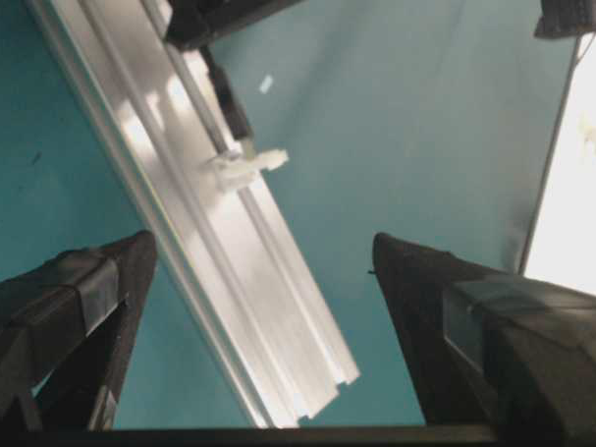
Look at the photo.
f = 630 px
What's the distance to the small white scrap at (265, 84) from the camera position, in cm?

37 cm or so.

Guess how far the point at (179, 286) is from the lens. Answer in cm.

31 cm.

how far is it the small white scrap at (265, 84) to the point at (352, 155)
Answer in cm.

About 7 cm.

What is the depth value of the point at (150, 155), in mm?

Roughly 293 mm from the viewpoint.

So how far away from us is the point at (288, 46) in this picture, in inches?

Roughly 15 in.

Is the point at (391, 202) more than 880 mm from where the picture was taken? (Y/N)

N.

